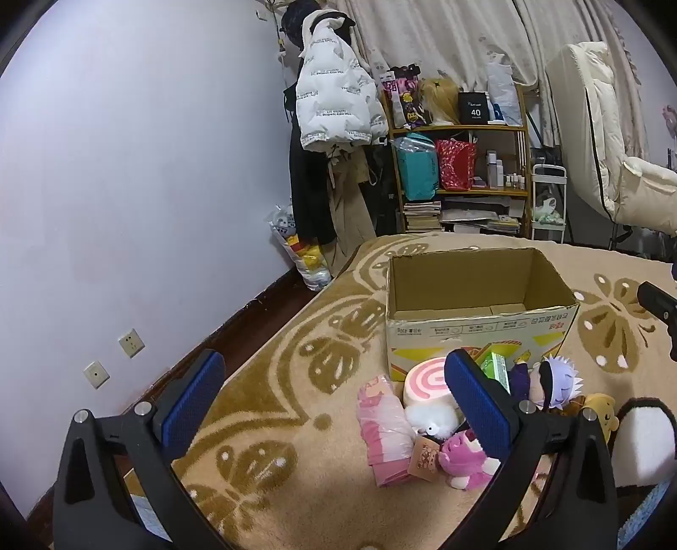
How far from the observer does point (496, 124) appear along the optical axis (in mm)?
881

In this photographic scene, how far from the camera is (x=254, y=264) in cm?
126.6

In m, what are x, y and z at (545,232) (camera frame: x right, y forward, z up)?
(1.099, 1.022, 0.226)

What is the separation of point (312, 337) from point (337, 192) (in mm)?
931

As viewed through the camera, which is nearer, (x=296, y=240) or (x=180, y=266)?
(x=180, y=266)

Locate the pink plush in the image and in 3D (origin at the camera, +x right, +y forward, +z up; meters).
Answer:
(463, 461), at (0.114, 0.165, -0.163)

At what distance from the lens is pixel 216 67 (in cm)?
86.6

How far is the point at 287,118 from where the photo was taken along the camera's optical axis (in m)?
1.302

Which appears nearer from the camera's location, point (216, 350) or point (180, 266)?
point (180, 266)

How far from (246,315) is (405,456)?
1.163 m

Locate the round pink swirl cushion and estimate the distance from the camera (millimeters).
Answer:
[425,381], 250 millimeters

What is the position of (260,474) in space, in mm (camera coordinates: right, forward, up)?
(-84, 221, -221)

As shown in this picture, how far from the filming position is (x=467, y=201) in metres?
1.173

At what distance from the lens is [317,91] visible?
841 millimetres

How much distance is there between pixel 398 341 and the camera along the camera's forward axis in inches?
10.72

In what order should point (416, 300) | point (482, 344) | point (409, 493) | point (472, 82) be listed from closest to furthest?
point (409, 493), point (482, 344), point (416, 300), point (472, 82)

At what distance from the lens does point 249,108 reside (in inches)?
42.87

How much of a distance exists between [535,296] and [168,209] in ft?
3.769

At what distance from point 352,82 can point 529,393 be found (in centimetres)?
115.4
